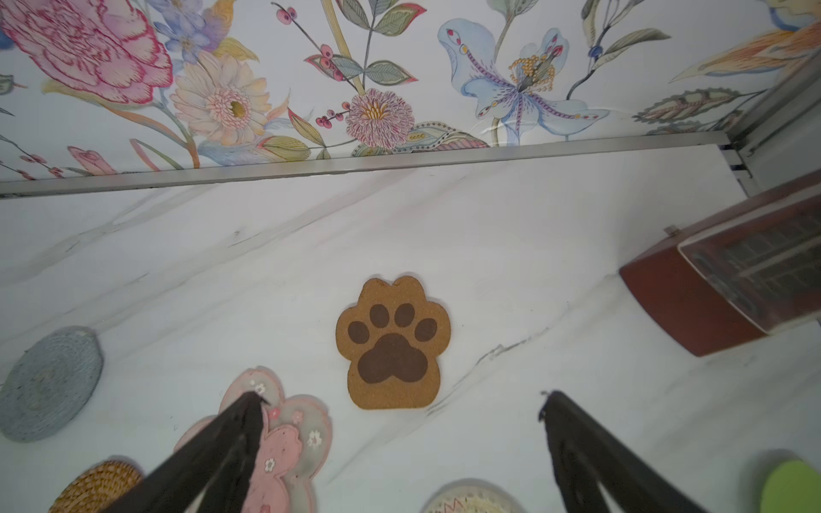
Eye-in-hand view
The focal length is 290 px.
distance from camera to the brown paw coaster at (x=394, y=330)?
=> 29.3 centimetres
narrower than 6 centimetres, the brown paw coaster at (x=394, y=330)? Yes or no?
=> No
